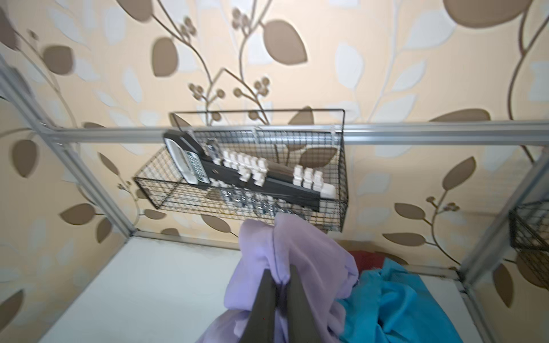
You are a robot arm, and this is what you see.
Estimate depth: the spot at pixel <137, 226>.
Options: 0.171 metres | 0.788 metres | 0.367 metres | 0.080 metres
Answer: 0.788 metres
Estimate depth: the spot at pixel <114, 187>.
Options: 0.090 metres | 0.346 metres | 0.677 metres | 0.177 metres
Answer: 0.677 metres
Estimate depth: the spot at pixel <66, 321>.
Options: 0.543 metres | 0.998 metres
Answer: 0.543 metres
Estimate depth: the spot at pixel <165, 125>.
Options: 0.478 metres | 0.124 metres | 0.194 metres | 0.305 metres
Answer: 0.478 metres
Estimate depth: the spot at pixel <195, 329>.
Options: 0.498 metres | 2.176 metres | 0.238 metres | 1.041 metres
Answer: 0.498 metres
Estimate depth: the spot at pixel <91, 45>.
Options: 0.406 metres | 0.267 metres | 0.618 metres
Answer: 0.406 metres
